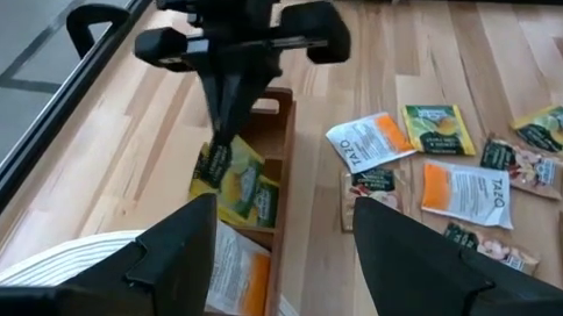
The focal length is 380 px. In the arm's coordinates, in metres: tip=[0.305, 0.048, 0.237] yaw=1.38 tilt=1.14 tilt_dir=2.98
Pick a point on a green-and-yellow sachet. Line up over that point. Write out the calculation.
Green-and-yellow sachet: at (232, 184)
Going straight down, the gripper lands: below the image
Error right in the image: about -0.045 m
Error up in the image: about 0.148 m
Image right, in the arm's axes = (cos(yaw), sin(yaw)) = (cos(1.38), sin(1.38)) = (0.190, 0.982)
Image up, in the arm's axes = (-sin(yaw), cos(yaw)) = (-0.982, 0.190)
Move = error right * image right + error up * image up = -0.045 * (0.190, 0.982) + 0.148 * (-0.982, 0.190) = (-0.154, -0.016) m
Goal = tip + move = (0.305, 0.048) + (-0.154, -0.016) = (0.151, 0.032) m
Distance to move = sqrt((-0.154)^2 + (-0.016)^2) = 0.155 m
Lined up already (within 0.02 m)? 0.155 >= 0.02, so no
